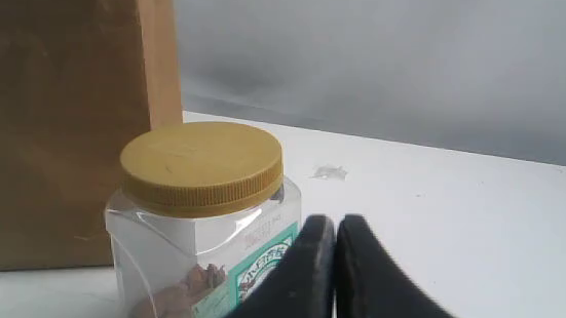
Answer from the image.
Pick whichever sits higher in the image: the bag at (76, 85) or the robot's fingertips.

the bag at (76, 85)

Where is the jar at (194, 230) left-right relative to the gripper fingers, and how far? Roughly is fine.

left 7 centimetres

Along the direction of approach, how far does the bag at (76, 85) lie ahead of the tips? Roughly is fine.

27 centimetres

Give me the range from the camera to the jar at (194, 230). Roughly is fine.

27 centimetres

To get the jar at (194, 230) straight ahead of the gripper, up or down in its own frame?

down

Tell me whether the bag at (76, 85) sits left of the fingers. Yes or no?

yes

